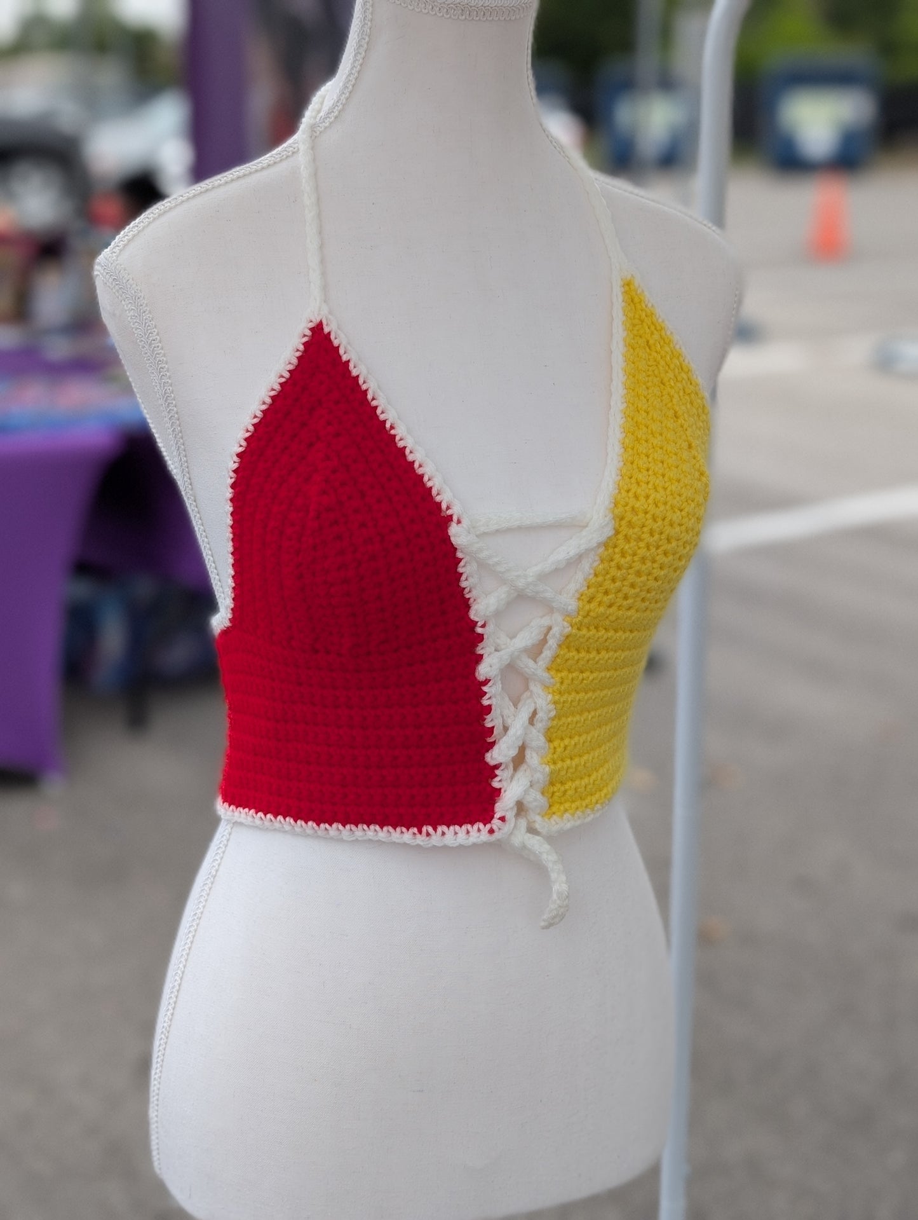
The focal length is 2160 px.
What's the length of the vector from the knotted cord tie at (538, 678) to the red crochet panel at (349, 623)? Approx. 0.4 ft
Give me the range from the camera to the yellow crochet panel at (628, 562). Approx. 4.4 ft
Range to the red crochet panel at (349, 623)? Approx. 4.3 ft
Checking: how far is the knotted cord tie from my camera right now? Approx. 4.4 ft
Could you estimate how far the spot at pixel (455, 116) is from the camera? Approx. 4.5 ft
